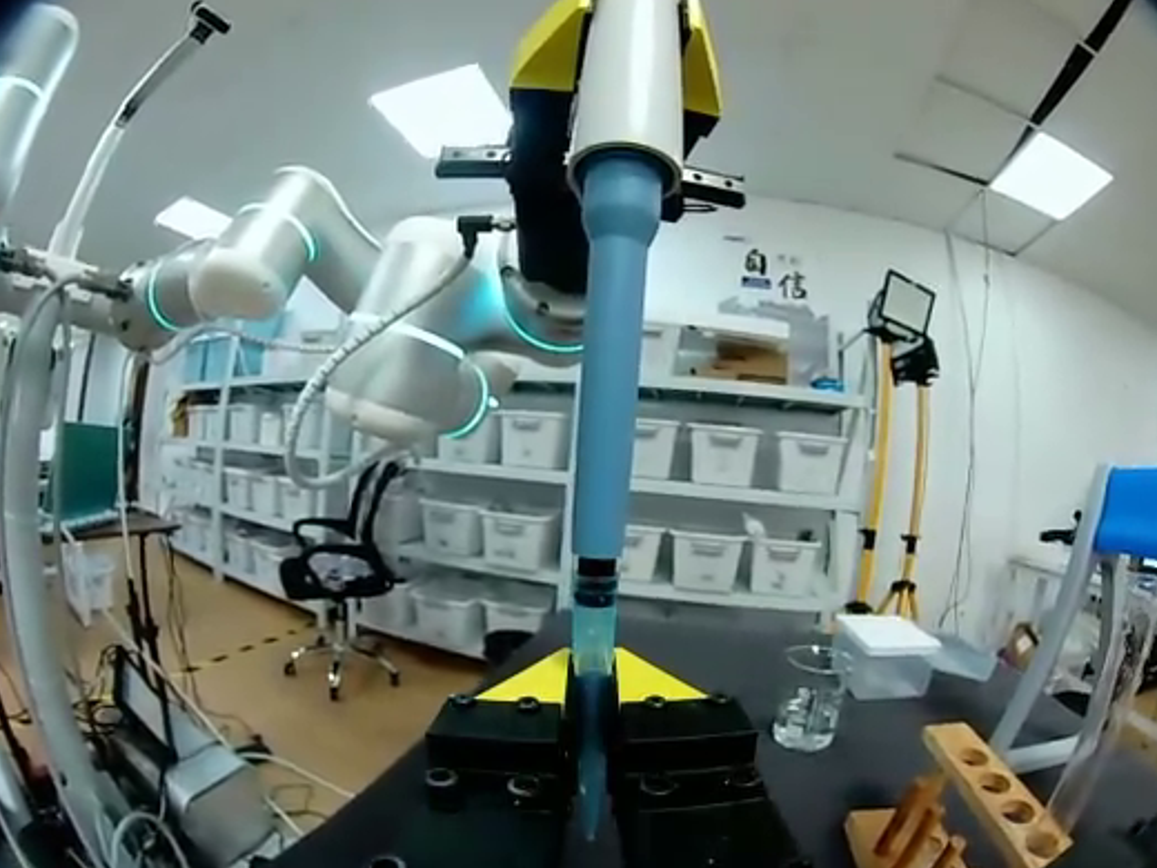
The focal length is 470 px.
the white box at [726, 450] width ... 25 cm
